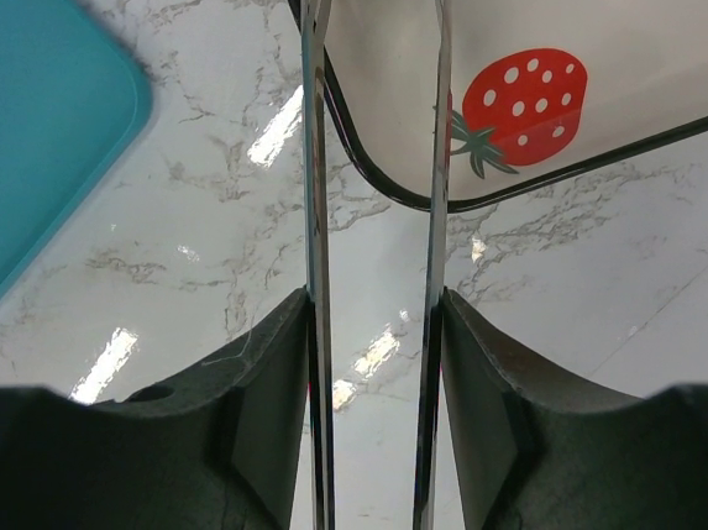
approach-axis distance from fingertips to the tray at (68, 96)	4.2 in
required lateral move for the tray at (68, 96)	left
